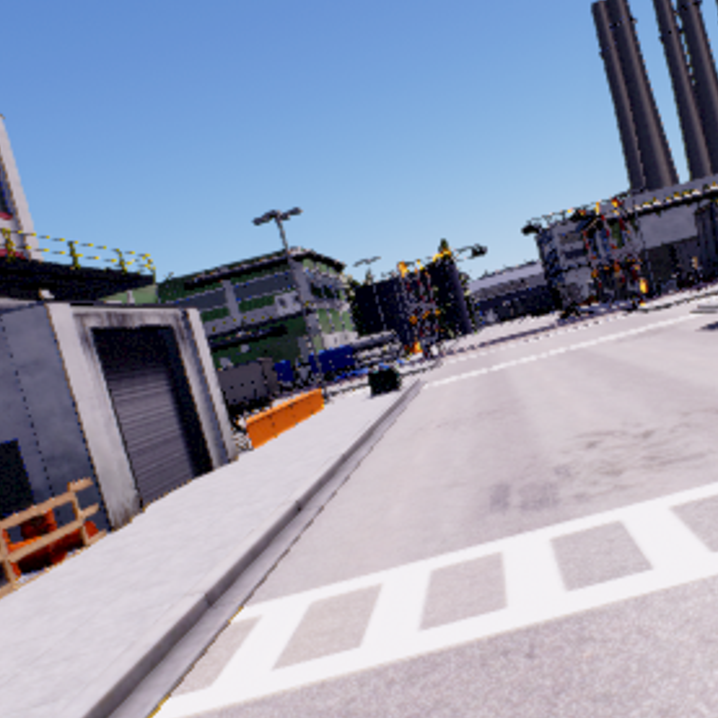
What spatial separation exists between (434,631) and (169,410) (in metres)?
17.6

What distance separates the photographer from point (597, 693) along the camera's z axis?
539 cm

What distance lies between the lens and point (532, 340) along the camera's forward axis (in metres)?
58.8

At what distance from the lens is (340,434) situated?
25.8 meters

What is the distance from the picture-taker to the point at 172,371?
82.3 feet

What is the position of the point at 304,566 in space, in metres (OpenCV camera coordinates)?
(-0.64, 2.81, 11.49)

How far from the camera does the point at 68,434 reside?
18.2 m

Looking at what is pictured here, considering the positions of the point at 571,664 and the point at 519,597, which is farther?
the point at 519,597

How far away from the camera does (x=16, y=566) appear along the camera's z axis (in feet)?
52.1

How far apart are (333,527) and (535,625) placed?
22.6 ft

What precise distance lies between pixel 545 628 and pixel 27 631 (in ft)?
24.2

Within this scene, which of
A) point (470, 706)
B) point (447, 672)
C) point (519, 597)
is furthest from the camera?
point (519, 597)

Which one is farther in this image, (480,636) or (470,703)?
(480,636)

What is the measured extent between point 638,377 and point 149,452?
12797mm

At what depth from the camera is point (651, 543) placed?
799 centimetres

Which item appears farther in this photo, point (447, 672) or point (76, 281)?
point (76, 281)

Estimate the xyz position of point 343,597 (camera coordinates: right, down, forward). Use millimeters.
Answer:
(-106, 2683, 9471)

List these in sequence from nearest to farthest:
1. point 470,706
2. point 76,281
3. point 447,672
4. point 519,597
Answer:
1. point 470,706
2. point 447,672
3. point 519,597
4. point 76,281

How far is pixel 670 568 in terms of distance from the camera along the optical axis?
715cm

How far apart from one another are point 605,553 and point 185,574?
245 inches

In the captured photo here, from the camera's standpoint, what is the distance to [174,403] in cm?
2463

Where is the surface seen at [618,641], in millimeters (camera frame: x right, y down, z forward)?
(1985, 2154, 6056)

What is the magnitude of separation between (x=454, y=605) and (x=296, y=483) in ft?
32.7
